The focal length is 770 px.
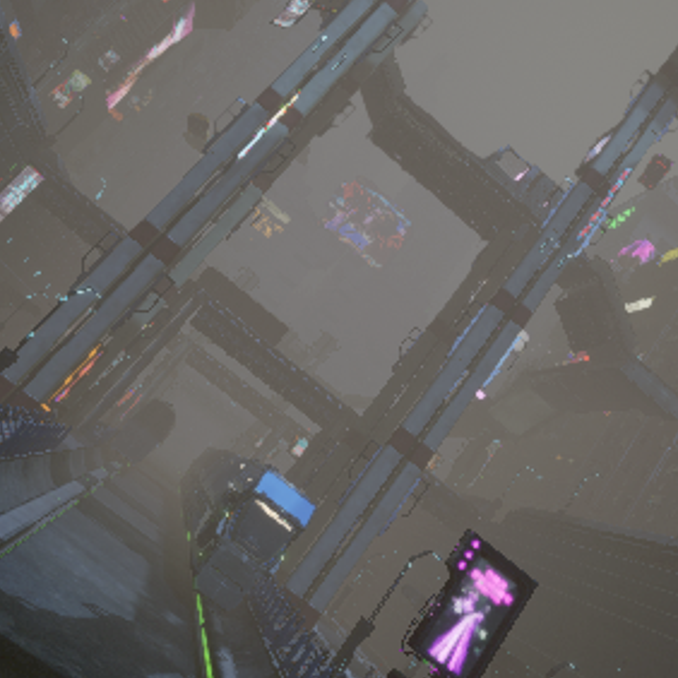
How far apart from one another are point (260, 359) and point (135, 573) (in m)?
26.7

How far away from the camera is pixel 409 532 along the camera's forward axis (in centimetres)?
6783

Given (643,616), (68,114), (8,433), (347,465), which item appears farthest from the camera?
(68,114)

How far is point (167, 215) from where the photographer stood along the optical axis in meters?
36.3

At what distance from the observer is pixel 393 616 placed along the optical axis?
5842 centimetres

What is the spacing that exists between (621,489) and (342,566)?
115 feet

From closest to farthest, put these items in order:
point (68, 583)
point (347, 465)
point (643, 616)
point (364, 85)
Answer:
point (68, 583), point (643, 616), point (347, 465), point (364, 85)

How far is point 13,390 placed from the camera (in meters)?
34.8

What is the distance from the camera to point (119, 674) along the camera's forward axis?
17.4 m

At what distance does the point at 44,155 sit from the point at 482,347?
36981 mm

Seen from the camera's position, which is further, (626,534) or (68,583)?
(626,534)

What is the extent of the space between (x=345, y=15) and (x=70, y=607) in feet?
102

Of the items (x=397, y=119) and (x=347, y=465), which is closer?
(x=347, y=465)

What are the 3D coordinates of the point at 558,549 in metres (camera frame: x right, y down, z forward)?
(12.98, 12.18, 43.99)

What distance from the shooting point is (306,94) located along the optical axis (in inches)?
1511

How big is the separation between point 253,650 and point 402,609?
34.2 meters

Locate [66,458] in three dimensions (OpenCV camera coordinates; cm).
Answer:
(-1281, 563, 3875)

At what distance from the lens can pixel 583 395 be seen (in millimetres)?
63912

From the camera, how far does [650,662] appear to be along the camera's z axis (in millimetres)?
31803

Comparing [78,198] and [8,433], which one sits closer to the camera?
[8,433]

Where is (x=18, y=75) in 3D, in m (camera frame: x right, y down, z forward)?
(-16.80, -14.11, 42.63)

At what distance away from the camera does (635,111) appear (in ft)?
138

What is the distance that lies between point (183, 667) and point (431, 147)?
4014 cm
